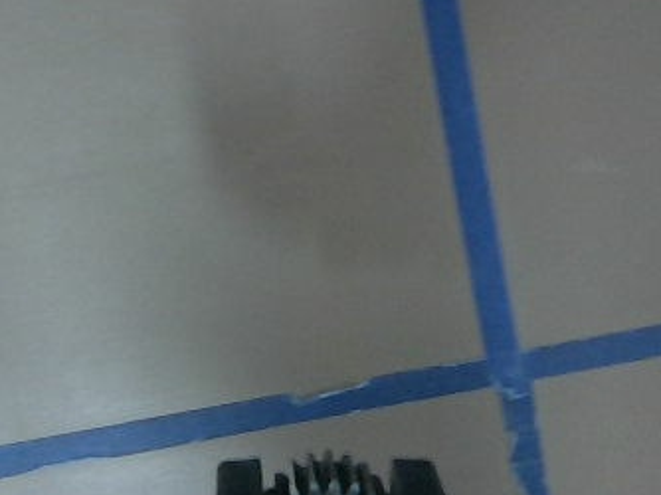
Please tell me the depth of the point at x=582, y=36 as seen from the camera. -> I'd say 0.254 m.
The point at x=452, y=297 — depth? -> The depth is 0.270 m.
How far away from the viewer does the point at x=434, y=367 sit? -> 0.276 m from the camera.
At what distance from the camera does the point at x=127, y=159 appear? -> Looks like 0.251 m.
